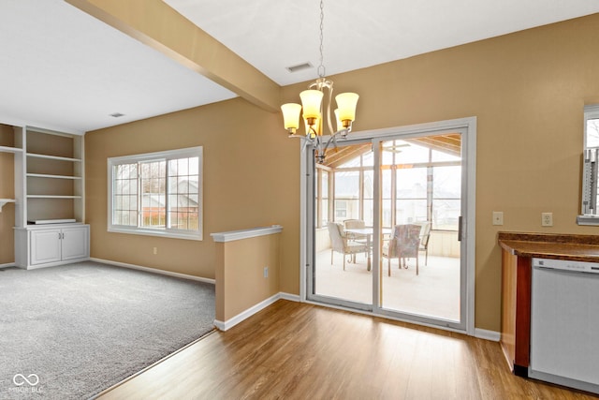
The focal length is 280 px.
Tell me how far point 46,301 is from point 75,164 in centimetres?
375

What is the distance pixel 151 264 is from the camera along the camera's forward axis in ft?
16.8

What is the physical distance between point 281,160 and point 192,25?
5.82 ft

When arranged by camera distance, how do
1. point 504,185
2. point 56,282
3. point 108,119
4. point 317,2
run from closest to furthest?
point 317,2 → point 504,185 → point 56,282 → point 108,119

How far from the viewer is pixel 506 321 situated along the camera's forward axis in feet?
7.88

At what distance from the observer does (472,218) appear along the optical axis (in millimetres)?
2723

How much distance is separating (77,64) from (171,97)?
117 cm

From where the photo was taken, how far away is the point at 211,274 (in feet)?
14.5

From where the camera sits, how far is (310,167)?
3615mm

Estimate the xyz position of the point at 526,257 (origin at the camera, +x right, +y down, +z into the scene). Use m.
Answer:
(1.67, 0.42, 2.07)

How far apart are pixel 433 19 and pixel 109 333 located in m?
4.17

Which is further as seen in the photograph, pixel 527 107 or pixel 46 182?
pixel 46 182

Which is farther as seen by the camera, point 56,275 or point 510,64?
point 56,275

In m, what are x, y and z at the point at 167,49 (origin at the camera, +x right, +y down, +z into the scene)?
(-1.07, -1.21, 2.26)

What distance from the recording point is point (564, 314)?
1.95m

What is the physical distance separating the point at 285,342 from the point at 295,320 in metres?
0.48

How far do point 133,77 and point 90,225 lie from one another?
410cm

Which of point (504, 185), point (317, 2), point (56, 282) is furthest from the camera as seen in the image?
point (56, 282)

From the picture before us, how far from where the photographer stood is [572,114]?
2.38 m

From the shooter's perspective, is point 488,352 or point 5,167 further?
point 5,167

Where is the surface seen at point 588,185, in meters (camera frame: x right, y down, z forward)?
(2.39, -0.12, 2.31)

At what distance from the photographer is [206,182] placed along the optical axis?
446 cm

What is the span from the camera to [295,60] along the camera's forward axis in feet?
10.1
